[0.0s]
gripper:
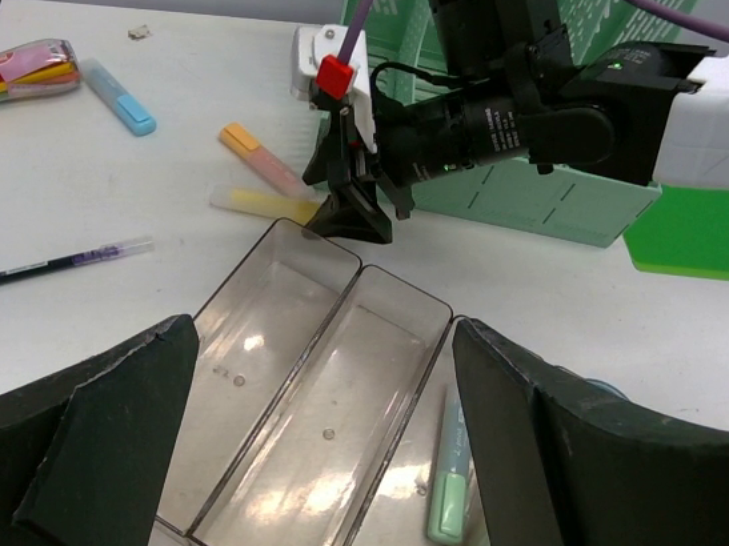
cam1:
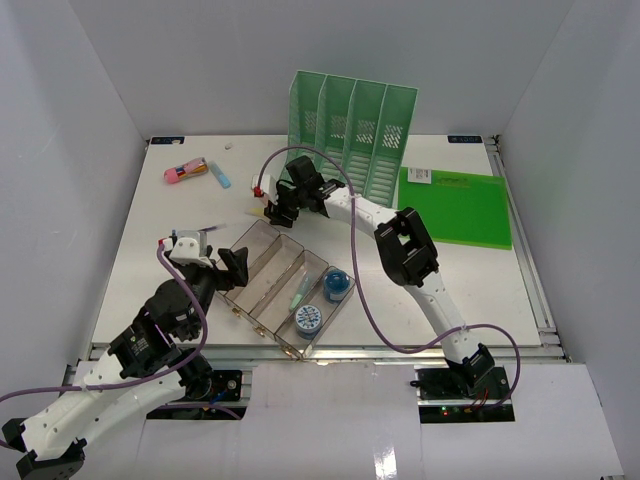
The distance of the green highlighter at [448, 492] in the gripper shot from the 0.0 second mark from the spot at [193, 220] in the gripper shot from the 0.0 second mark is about 31.0 cm.
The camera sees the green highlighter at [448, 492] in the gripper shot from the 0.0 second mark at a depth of 36.9 cm.
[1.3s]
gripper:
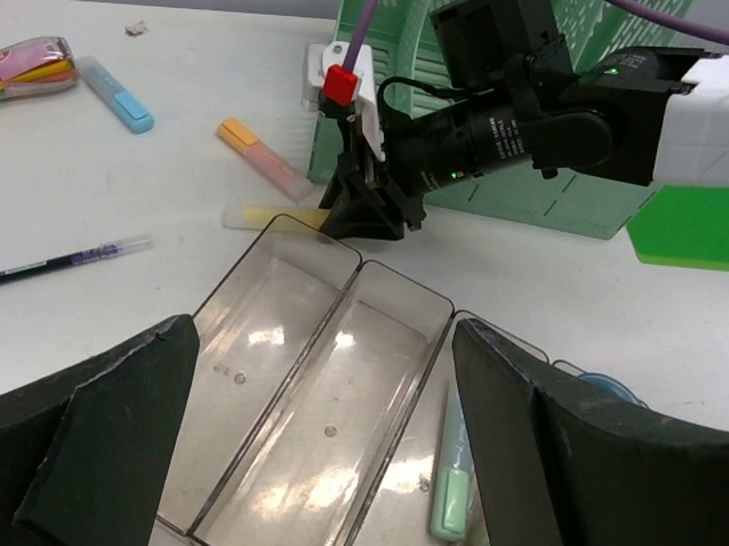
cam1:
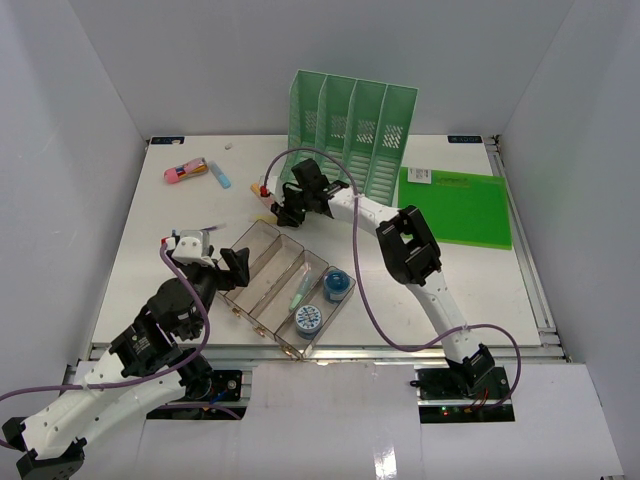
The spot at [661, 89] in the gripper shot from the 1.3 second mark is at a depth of 28.1 cm.
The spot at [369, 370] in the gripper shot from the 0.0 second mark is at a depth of 42.5 cm.
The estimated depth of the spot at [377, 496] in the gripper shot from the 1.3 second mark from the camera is 36.9 cm.
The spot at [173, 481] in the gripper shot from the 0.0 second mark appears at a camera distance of 34.7 cm.
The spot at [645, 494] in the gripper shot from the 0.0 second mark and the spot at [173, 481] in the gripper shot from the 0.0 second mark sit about 35.1 cm from each other.
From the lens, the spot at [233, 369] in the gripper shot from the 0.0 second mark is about 40.0 cm away.
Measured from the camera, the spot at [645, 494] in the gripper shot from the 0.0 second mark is 5.7 cm away.
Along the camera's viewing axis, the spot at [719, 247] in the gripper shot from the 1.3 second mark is 58.6 cm out.
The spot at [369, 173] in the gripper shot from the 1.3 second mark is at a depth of 36.8 cm.
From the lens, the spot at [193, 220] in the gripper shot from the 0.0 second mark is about 46.8 cm away.
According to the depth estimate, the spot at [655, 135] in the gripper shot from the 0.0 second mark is 28.9 cm from the camera.
